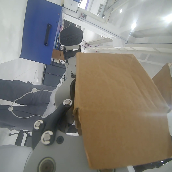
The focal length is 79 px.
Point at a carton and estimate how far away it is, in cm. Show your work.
Location: (120, 91)
Endpoints: (116, 53), (125, 166)
Size in the image = √((125 − 116)² + (166 − 53)²) = 113 px
Real size ≈ 12.2 cm
Distance from the camera = focal length × real size ÷ size in the image = 79 × 12.2 ÷ 113 = 8.5 cm
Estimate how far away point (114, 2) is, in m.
4.379
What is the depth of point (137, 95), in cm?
7.6
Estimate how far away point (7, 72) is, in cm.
142.3
